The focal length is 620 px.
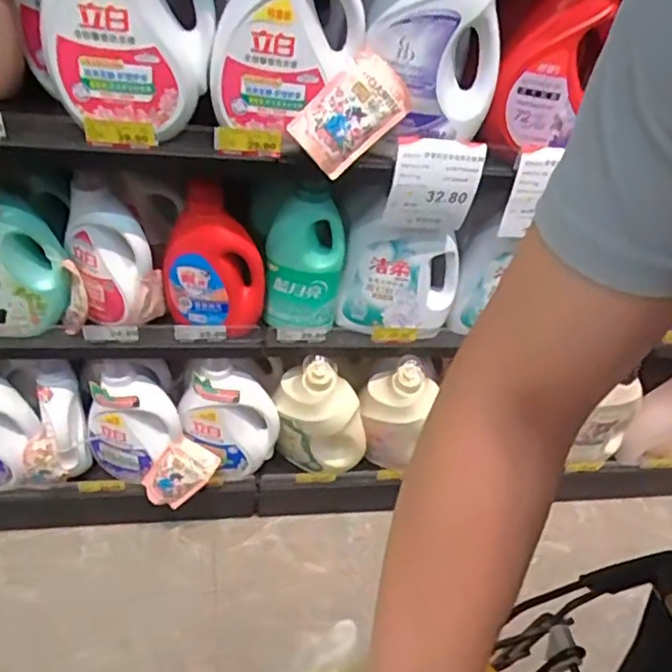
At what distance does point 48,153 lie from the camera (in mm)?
924

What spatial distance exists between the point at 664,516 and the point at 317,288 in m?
1.226

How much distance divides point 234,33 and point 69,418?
82.4 cm

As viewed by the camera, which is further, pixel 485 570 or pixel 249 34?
pixel 249 34

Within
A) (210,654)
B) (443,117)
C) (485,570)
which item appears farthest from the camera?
(210,654)

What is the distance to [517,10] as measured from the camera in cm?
95.2

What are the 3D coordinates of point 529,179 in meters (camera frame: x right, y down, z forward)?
(0.323, -0.261, 1.040)

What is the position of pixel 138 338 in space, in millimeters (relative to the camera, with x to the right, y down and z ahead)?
(-360, 5, 1132)

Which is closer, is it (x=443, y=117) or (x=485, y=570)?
(x=485, y=570)

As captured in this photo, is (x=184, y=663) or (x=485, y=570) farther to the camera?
(x=184, y=663)

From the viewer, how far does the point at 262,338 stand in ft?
3.900

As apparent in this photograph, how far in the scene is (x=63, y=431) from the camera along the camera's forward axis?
126.9 cm

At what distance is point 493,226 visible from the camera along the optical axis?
114.1cm

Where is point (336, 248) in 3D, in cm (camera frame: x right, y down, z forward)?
(0.1, -15.9, 112.5)

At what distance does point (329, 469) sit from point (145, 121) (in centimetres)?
84.3

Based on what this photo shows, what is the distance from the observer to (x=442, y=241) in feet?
3.646

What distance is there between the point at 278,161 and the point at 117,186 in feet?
0.964

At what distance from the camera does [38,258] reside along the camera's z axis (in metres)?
1.090

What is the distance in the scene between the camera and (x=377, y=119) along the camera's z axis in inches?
36.66

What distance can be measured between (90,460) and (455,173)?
955mm

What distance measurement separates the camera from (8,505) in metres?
1.386

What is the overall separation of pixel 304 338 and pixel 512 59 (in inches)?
23.72

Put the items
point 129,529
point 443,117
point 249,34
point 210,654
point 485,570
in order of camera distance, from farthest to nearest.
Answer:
point 129,529, point 210,654, point 443,117, point 249,34, point 485,570
